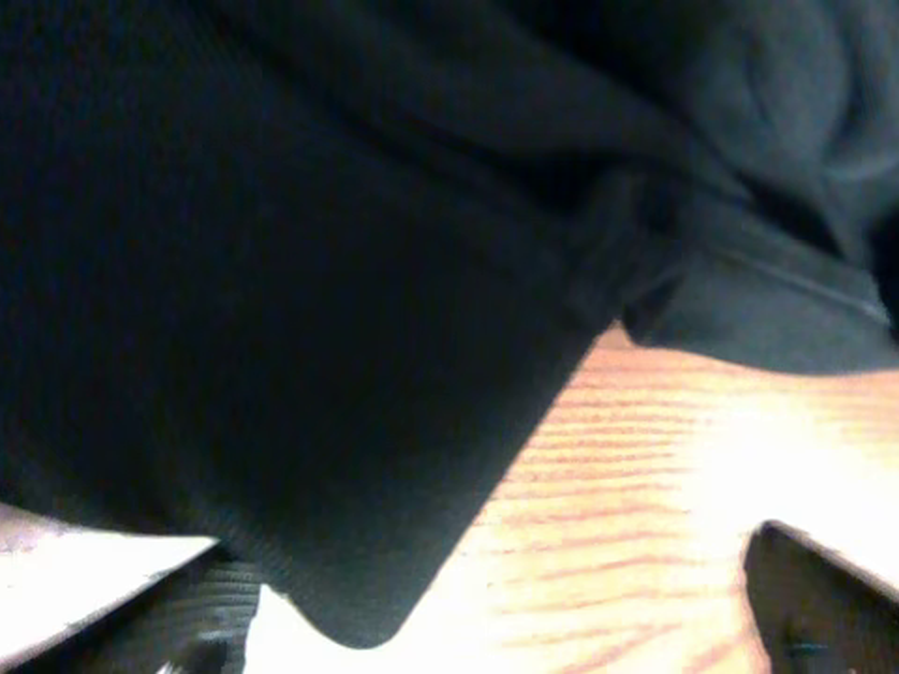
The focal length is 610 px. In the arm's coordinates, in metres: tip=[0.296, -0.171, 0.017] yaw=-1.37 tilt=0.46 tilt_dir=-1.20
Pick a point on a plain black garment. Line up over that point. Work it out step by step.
Plain black garment: at (291, 221)
Going straight down, the gripper lands at: (440, 466)
Gap right in the image ~ -0.021 m
Gap up in the image ~ 0.047 m
Image right, in the arm's axes = (cos(yaw), sin(yaw)) = (cos(-1.37), sin(-1.37)) = (0.199, -0.980)
Image up, in the arm's axes = (-sin(yaw), cos(yaw)) = (0.980, 0.199)
Move = gap right * image right + gap up * image up = -0.021 * (0.199, -0.980) + 0.047 * (0.980, 0.199) = (0.042, 0.030) m
Target = tip + move = (0.296, -0.171) + (0.042, 0.030) = (0.338, -0.141) m
Length of the move = sqrt(0.042**2 + 0.030**2) = 0.052 m
Lined up to begin with (within 0.02 m)? 0.052 >= 0.02, so no
